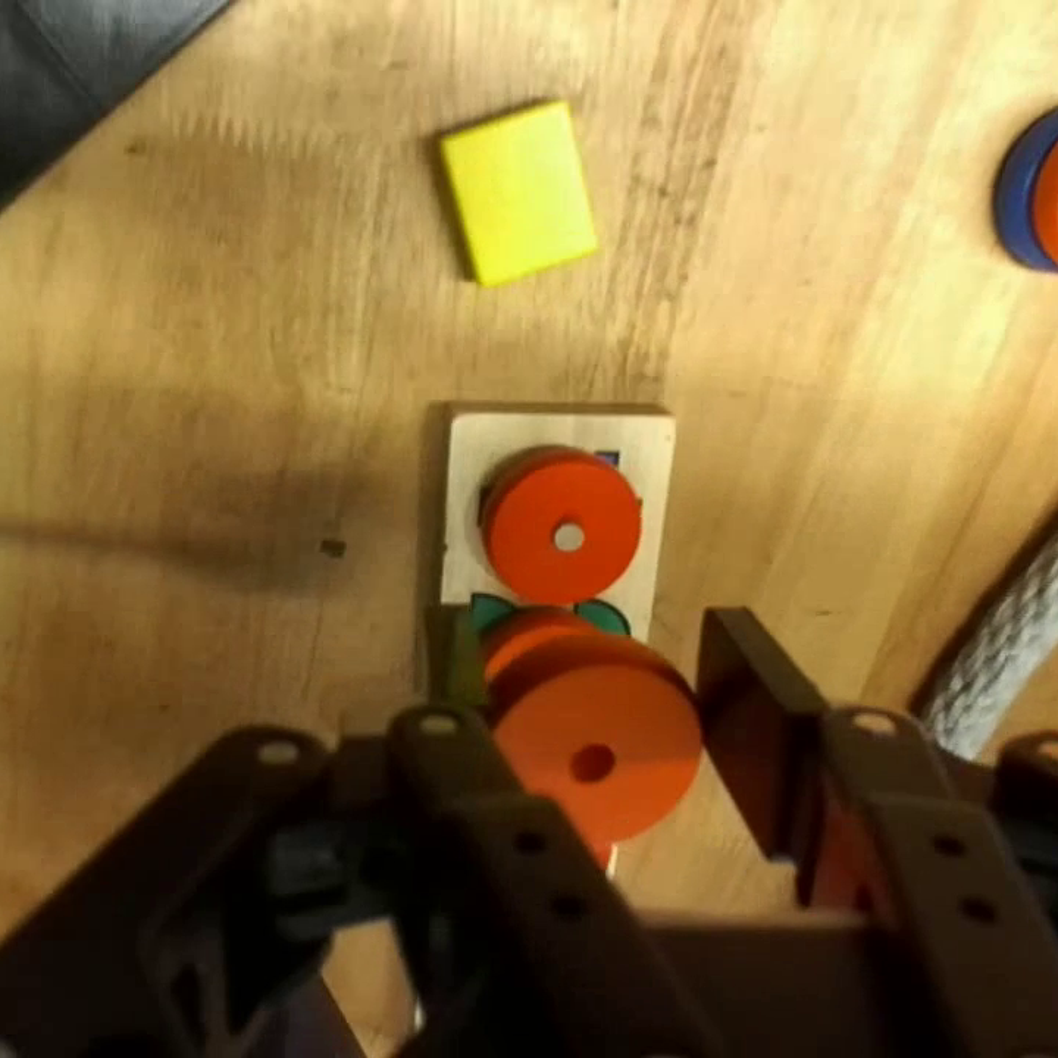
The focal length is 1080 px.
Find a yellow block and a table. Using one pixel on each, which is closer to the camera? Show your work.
Yellow block: at (517, 191), depth ≈ 22.9 cm
Table: at (40, 822), depth ≈ 29.3 cm
Comparison: 22.9 < 29.3
Answer: yellow block
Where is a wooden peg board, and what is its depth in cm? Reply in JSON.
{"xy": [469, 443], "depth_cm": 24.6}
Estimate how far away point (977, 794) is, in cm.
12.4
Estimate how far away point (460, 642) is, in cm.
15.0
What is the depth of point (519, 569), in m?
0.247
